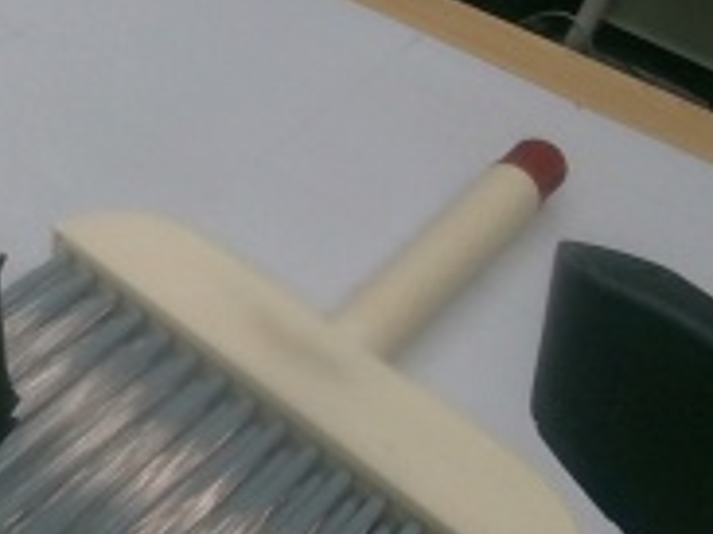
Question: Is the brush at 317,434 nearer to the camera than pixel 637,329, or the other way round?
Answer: Should be pixel 637,329.

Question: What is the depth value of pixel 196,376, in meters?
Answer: I'd estimate 0.216 m.

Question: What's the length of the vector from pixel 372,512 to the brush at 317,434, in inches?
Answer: They're about 0.9 in apart.

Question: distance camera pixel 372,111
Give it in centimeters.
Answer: I'd estimate 36.0 cm.

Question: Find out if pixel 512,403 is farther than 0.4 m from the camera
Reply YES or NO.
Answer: NO

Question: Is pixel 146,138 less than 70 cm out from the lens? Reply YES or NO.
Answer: YES

